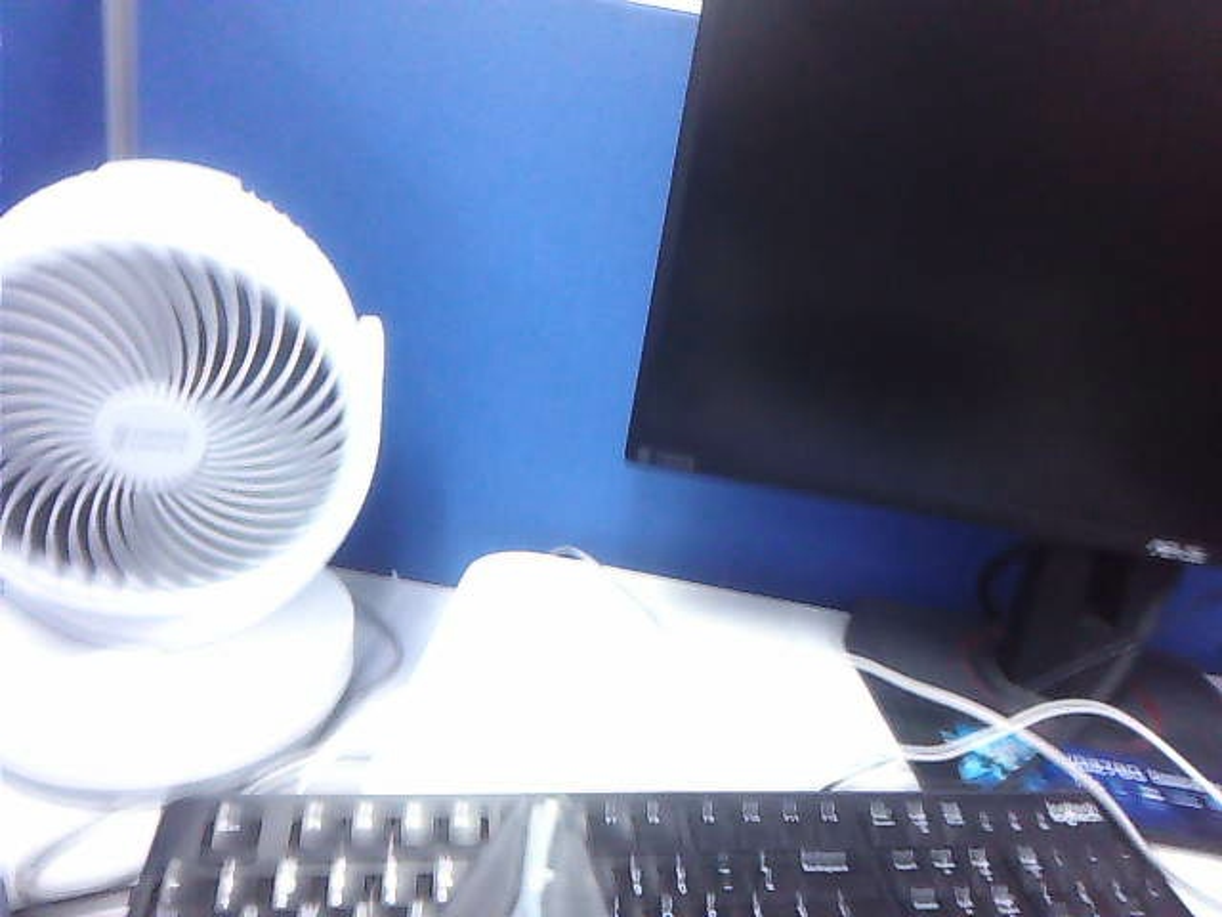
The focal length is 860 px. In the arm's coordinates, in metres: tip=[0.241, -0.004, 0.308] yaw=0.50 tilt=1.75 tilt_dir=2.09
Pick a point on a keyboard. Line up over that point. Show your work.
Keyboard: pixel (860, 860)
Spot straight below the gripper: below the image
Gap right in the image ~ 0.134 m
Gap up in the image ~ 0.223 m
Image right, in the arm's axes = (cos(yaw), sin(yaw)) = (cos(0.50), sin(0.50)) = (0.878, 0.479)
Image up, in the arm's axes = (-sin(yaw), cos(yaw)) = (-0.479, 0.878)
Move = gap right * image right + gap up * image up = 0.134 * (0.878, 0.479) + 0.223 * (-0.479, 0.878) = (0.011, 0.260) m
New position = tip + move = (0.241, -0.004) + (0.011, 0.260) = (0.252, 0.256) m
Distance to move = sqrt(0.011**2 + 0.260**2) = 0.260 m
Lined up before moving (within 0.02 m)? 0.260 >= 0.02, so no
